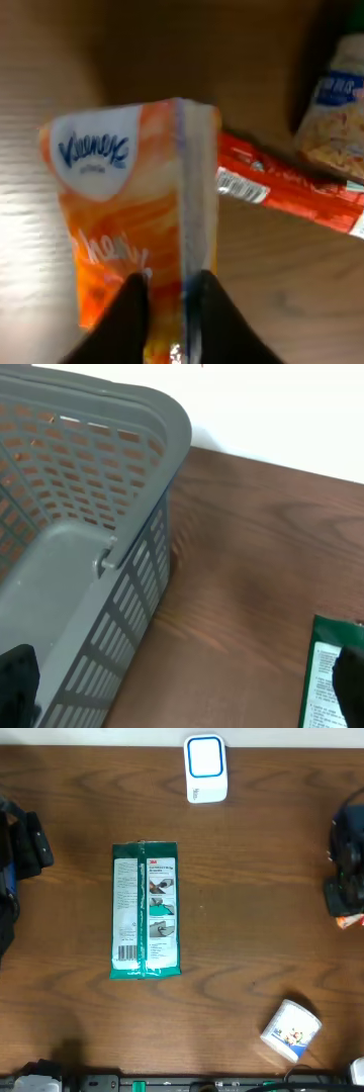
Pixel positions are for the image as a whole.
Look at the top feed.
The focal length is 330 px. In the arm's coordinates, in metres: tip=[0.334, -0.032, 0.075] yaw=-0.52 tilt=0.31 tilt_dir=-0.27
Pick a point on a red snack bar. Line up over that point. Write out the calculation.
Red snack bar: at (301, 192)
Where the gripper would land: (165, 301)
Offset right in the picture ≈ 0.111 m
Offset up in the picture ≈ -0.011 m (measured parallel to the ground, though from here the point appears above the landing spot)
Picture right, in the arm's axes = (cos(yaw), sin(yaw)) = (cos(-0.52), sin(-0.52)) = (0.868, -0.497)
Picture up, in the arm's axes = (-sin(yaw), cos(yaw)) = (0.497, 0.868)
Move = offset right · picture right + offset up · picture up = 0.111 · (0.868, -0.497) + (-0.011) · (0.497, 0.868) = (0.091, -0.065) m
Goal = tip + move = (0.334, -0.032) + (0.091, -0.065) = (0.425, -0.097) m
Length of the move = √(0.091² + (-0.065)²) = 0.112 m
Already lined up (within 0.02 m)? 0.112 ≥ 0.02, so no
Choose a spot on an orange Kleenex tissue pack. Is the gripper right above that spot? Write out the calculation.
Orange Kleenex tissue pack: at (118, 202)
Where the gripper would land: (165, 301)
Offset right in the picture ≈ -0.010 m
Offset up in the picture ≈ 0.028 m
Picture right, in the arm's axes = (cos(yaw), sin(yaw)) = (cos(-0.52), sin(-0.52)) = (0.868, -0.497)
Picture up, in the arm's axes = (-sin(yaw), cos(yaw)) = (0.497, 0.868)
Move = offset right · picture right + offset up · picture up = -0.010 · (0.868, -0.497) + 0.028 · (0.497, 0.868) = (0.005, 0.029) m
Goal = tip + move = (0.334, -0.032) + (0.005, 0.029) = (0.339, -0.003) m
Length of the move = √(0.005² + 0.029²) = 0.029 m
Lined up (within 0.02 m)? 0.029 ≥ 0.02, so no
